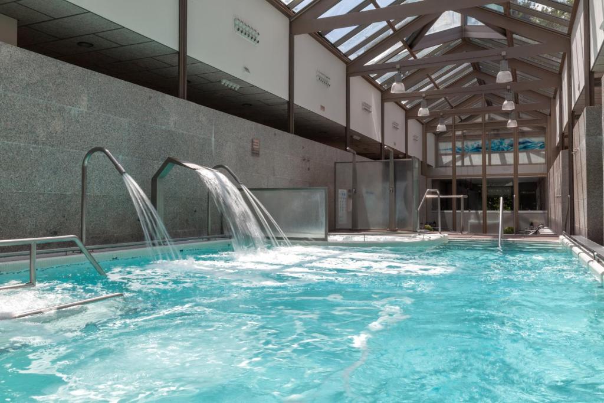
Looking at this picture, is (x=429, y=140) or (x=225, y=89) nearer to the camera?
(x=225, y=89)

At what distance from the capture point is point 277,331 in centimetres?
266

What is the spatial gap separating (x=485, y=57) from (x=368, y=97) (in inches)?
161

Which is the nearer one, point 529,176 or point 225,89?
point 225,89

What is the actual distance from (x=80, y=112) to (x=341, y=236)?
4.85 metres

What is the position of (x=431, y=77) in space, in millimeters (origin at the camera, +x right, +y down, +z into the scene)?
(4051, -3875, 15008)

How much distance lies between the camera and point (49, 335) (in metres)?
2.47

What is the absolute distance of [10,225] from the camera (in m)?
4.73

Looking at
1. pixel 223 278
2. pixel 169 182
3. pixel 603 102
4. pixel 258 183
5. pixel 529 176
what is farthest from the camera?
pixel 529 176

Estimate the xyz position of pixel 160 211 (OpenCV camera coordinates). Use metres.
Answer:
(-1.83, 0.13, 6.21)

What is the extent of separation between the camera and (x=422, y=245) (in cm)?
800

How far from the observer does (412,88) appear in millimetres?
15508

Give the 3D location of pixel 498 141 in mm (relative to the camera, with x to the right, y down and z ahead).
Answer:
(7721, -2338, 18828)

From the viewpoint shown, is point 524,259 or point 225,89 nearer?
point 524,259

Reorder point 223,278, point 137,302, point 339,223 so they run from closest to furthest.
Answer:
point 137,302, point 223,278, point 339,223

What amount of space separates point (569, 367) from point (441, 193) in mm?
20734

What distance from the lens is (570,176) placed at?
931 centimetres

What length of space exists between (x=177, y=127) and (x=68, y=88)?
1.86m

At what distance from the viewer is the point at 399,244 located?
25.6 feet

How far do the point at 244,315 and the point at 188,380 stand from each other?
3.64 ft

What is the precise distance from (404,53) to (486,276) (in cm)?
948

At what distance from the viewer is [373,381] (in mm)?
1930

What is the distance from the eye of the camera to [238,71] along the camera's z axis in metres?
8.39
